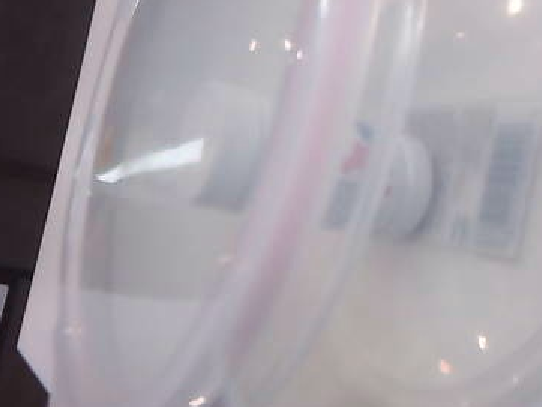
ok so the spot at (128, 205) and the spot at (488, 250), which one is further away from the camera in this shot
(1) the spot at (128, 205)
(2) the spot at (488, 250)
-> 1
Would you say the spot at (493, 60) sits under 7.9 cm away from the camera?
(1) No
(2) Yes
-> 1
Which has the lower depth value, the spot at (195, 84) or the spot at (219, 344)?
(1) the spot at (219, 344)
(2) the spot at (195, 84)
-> 1
